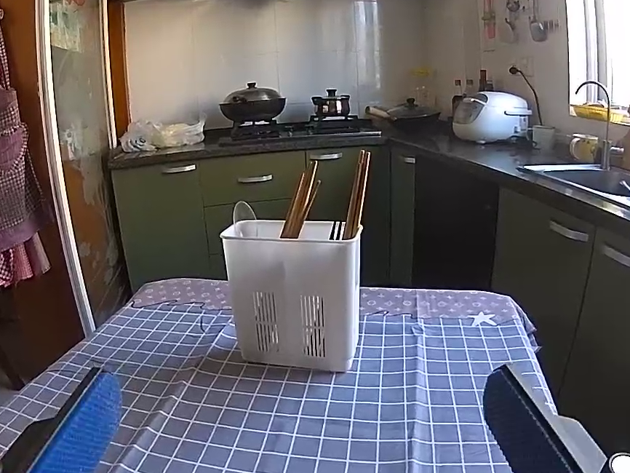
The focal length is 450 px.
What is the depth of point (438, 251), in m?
1.633
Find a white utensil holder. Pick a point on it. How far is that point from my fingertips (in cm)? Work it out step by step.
Where the fingertips would meet: at (300, 374), depth ~ 12.9 cm
White utensil holder: at (294, 291), depth ~ 46.0 cm
Ahead = object depth - fingertip depth = 46.0 - 12.9 = 33.1 cm
Right of the fingertips ~ -0.4 cm
Down from the fingertips ~ 0.5 cm
Total distance = sqrt(ahead**2 + right**2 + down**2) = sqrt(33.1**2 + (-0.4)**2 + 0.5**2) = 33.1 cm
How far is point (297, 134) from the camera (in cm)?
203.5
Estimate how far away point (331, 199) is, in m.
2.029
